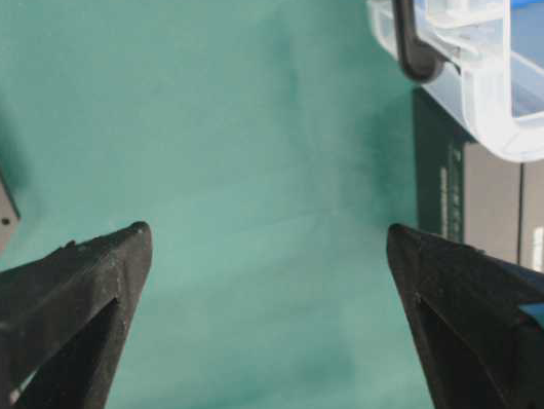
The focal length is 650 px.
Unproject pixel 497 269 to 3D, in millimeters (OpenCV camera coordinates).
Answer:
(42, 12, 121)

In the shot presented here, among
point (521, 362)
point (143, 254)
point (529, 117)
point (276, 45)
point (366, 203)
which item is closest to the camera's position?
point (521, 362)

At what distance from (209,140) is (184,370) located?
185 millimetres

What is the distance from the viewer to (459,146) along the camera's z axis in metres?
0.336

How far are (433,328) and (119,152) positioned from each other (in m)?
0.297

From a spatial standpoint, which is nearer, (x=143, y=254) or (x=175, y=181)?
(x=143, y=254)

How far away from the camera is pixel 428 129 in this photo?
0.387 metres

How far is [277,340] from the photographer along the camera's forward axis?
48.5 centimetres

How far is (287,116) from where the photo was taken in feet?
1.329

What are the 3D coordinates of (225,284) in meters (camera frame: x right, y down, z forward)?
(-0.033, 0.056, 0.455)

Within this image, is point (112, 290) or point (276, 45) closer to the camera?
point (112, 290)

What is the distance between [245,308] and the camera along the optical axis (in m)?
0.468

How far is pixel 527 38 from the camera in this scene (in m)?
0.346

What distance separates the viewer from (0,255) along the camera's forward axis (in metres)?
0.401

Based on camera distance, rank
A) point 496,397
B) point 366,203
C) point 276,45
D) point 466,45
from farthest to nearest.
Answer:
point 366,203 → point 276,45 → point 466,45 → point 496,397

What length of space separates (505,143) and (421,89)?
158 mm

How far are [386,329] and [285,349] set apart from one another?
78 millimetres

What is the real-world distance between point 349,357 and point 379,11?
26.4 cm

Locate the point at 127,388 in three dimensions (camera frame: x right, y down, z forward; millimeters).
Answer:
(-108, 138, 488)

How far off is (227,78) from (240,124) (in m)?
0.030

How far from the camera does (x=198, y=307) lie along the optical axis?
18.17 inches

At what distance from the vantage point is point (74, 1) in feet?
1.170

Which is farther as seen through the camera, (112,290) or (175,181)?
(175,181)
